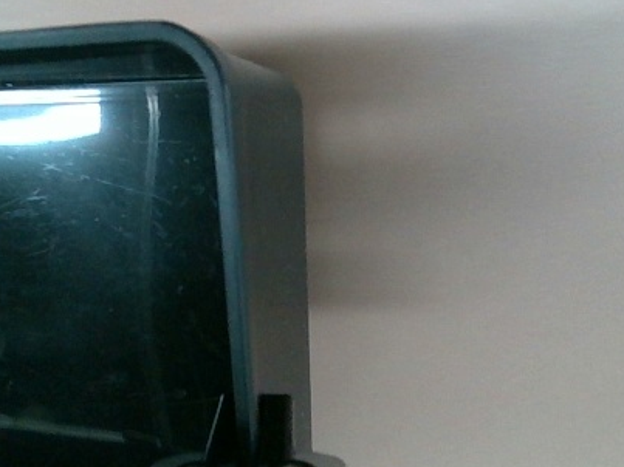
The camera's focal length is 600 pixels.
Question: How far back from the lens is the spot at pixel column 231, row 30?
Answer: roughly 9.8 inches

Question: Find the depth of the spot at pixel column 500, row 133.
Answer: roughly 9.7 inches

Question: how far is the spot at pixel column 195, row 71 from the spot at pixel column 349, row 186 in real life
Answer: roughly 4.3 inches

